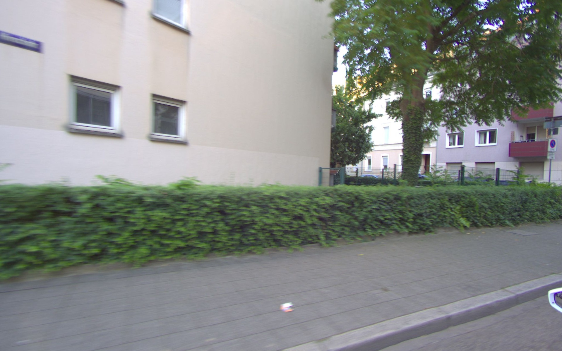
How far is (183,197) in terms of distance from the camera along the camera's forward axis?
4.37 metres

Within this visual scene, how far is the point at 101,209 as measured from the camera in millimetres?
3933

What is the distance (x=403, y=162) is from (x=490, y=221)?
3472 millimetres

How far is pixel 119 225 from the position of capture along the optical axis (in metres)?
4.06

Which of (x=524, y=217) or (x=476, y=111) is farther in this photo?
(x=476, y=111)

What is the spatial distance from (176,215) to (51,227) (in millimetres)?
1545

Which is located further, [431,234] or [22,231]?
[431,234]

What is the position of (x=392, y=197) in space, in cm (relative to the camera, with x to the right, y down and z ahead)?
(244, 42, 645)

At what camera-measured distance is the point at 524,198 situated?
8.94 meters

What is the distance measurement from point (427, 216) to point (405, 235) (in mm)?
821

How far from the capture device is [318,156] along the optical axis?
12499 mm

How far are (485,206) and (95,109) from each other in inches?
437

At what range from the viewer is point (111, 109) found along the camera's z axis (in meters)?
6.38

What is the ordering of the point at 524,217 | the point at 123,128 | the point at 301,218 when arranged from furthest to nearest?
the point at 524,217 > the point at 123,128 > the point at 301,218

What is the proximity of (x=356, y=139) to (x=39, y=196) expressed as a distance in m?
18.3

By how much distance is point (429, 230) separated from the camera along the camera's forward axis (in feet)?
23.3

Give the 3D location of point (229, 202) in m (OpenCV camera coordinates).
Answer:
(-0.85, 0.38, 4.62)

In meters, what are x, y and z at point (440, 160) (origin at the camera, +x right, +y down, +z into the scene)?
(15.86, -1.63, 29.07)

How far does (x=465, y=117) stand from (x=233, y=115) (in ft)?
36.4

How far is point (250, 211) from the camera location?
15.6ft

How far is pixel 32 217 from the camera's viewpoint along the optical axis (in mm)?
3676

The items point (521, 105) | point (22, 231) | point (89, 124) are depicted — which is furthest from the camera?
point (521, 105)

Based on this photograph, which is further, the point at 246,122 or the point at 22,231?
the point at 246,122
